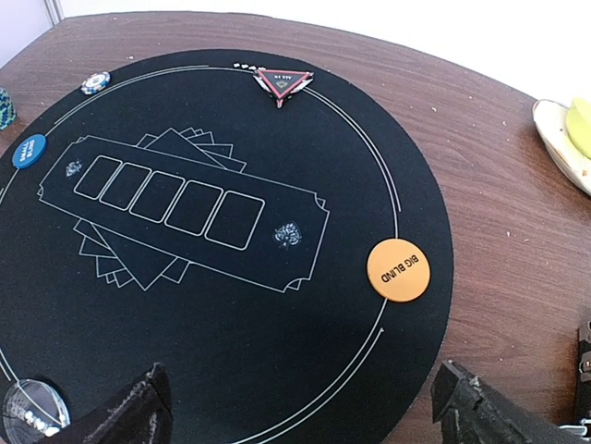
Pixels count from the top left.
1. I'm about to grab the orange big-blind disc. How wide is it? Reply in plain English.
49 millimetres
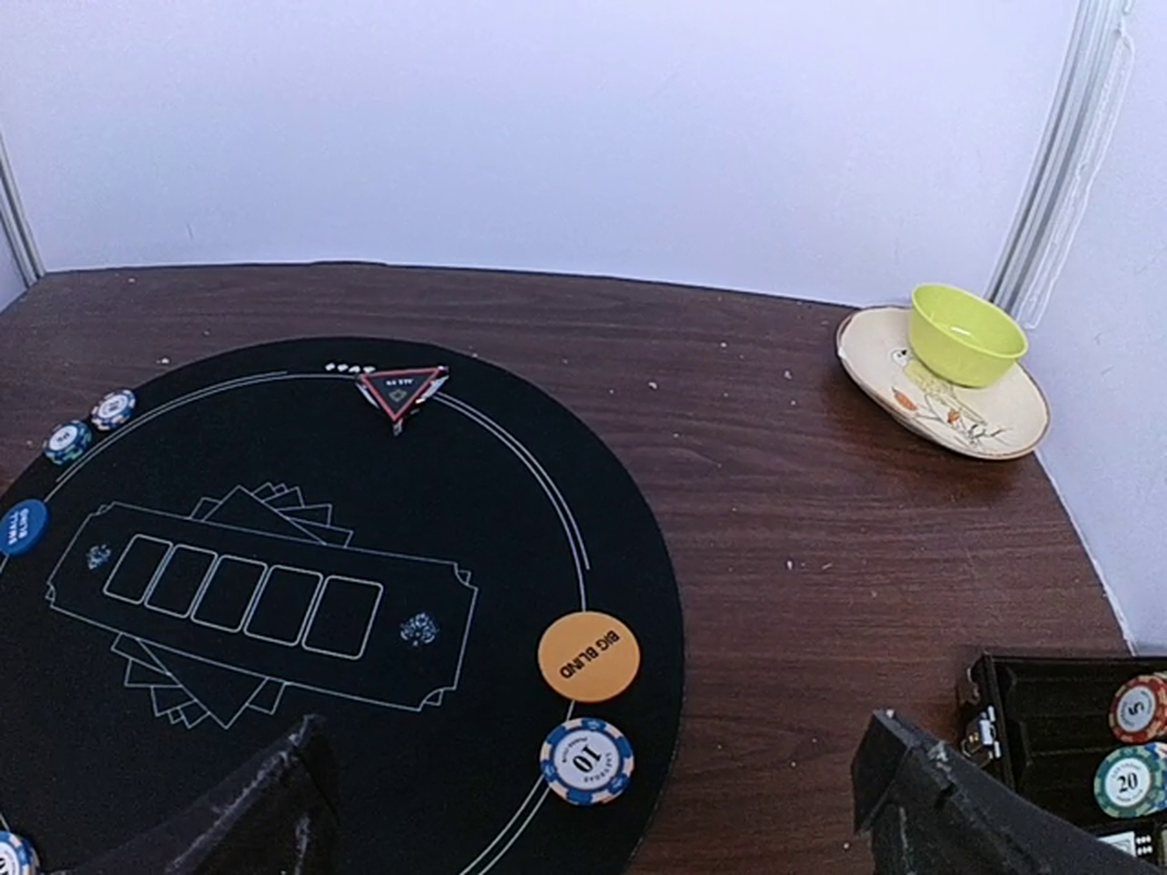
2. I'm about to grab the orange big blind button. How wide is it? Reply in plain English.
49 millimetres
